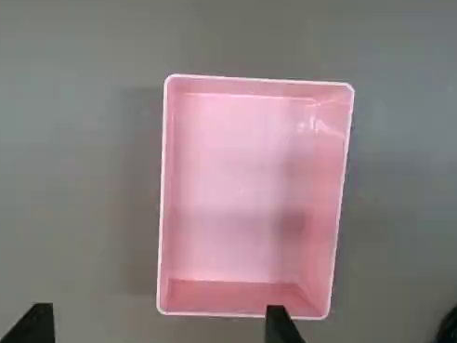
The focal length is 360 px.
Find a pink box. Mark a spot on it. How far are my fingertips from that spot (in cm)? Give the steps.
Where the fingertips would meet: pixel (161, 310), depth: about 15.6 cm
Pink box: pixel (254, 194), depth: about 57.2 cm
Ahead = object depth - fingertip depth = 57.2 - 15.6 = 41.6 cm
Right of the fingertips: about 12.4 cm
Down from the fingertips: about -4.9 cm
Total distance = sqrt(ahead^2 + right^2 + down^2) = sqrt(41.6^2 + 12.4^2 + (-4.9)^2) = 43.7 cm
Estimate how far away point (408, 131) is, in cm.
55.7
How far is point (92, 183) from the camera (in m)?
0.57
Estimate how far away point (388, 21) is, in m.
0.53
